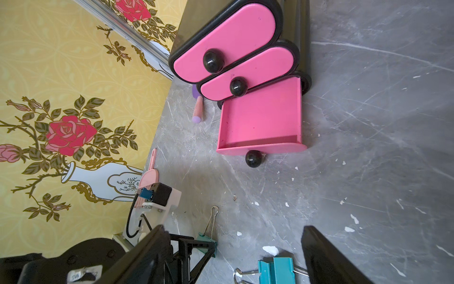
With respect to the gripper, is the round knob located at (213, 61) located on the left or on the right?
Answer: left
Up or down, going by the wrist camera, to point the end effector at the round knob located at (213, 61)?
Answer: up
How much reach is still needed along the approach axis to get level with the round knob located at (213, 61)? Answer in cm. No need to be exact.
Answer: 18
